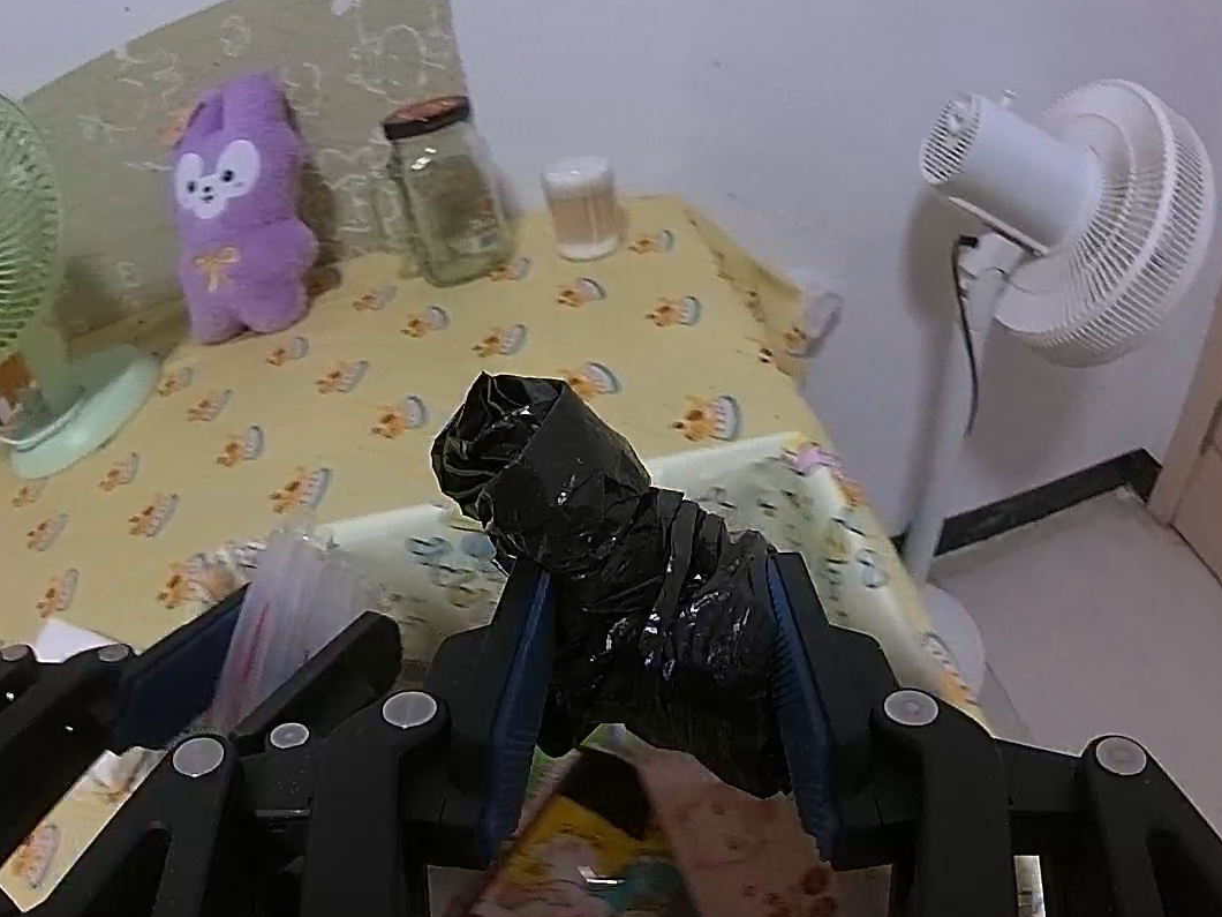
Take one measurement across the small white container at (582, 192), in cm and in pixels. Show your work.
Actual size ≈ 8.1 cm
Opposite edges: (573, 159), (595, 258)
Apparent size = sqrt((595 - 573)^2 + (258 - 159)^2) = 101 px
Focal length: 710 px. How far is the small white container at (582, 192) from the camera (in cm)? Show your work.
Distance from the camera = focal length * actual size / apparent size = 710 * 8.1 / 101 = 56.9 cm
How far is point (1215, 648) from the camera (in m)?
0.87
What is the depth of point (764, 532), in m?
0.22
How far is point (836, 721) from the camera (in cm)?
7.6
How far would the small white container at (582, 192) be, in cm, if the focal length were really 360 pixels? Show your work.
Distance from the camera = focal length * actual size / apparent size = 360 * 8.1 / 101 = 28.9 cm
